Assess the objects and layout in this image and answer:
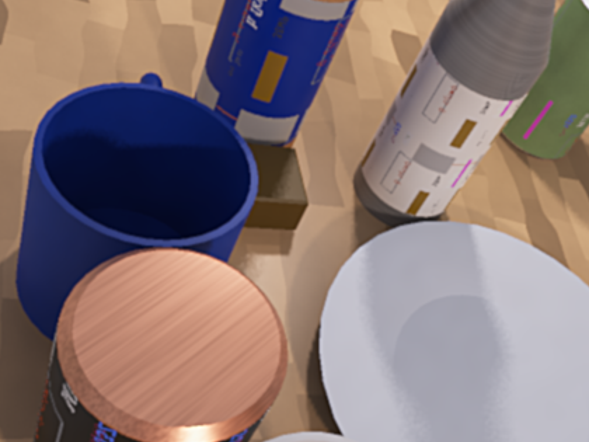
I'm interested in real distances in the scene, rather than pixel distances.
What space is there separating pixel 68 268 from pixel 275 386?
112 millimetres

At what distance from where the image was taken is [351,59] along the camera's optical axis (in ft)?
1.91

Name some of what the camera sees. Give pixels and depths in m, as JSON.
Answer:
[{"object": "can", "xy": [584, 63], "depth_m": 0.514}]

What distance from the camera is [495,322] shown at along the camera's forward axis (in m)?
0.46

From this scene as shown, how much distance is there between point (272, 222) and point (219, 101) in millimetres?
72

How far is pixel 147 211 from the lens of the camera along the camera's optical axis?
0.43m

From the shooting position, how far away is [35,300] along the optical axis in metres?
0.36

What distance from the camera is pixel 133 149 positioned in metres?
0.40

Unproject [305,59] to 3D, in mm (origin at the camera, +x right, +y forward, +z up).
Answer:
(6, 424, 83)

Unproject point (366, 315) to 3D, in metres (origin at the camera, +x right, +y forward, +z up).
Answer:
(0.038, 0.424, -0.049)

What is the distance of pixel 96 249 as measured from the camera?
1.045 ft

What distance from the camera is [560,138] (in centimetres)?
56.0

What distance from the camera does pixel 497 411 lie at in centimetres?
42.0

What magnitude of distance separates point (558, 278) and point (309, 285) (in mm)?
161
